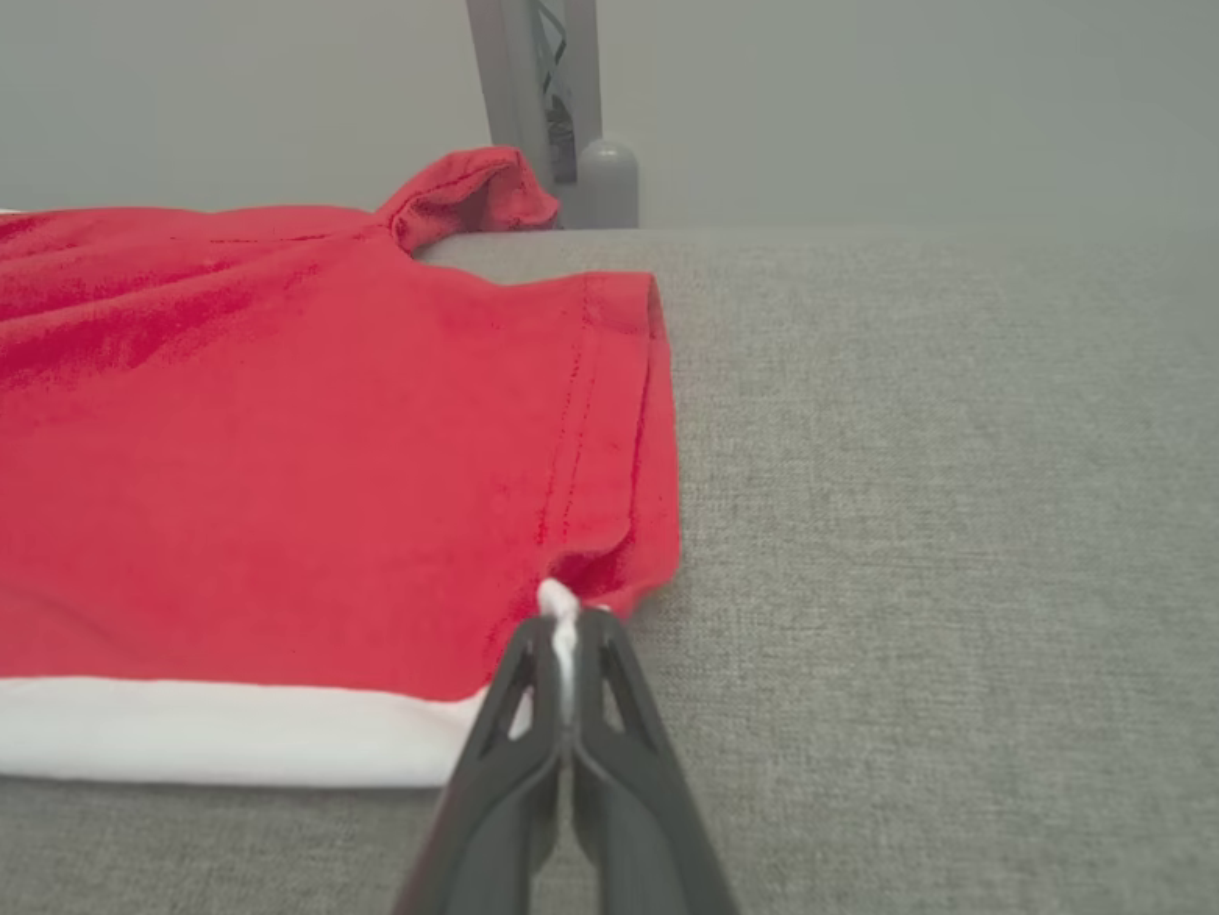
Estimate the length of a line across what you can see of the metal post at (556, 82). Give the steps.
Physical size ~ 7.0 cm
Opposite edges: (482, 98), (600, 74)
Apparent size = sqrt((600 - 482)**2 + (98 - 74)**2) = 120 px
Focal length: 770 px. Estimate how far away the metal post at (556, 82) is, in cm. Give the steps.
Distance = focal length * physical size / apparent size = 770 * 7.0 / 120 = 44.9 cm
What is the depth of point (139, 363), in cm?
19.6
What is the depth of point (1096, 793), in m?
0.119
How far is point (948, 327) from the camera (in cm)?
18.8
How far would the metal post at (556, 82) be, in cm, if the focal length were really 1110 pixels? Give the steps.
Distance = focal length * physical size / apparent size = 1110 * 7.0 / 120 = 64.8 cm
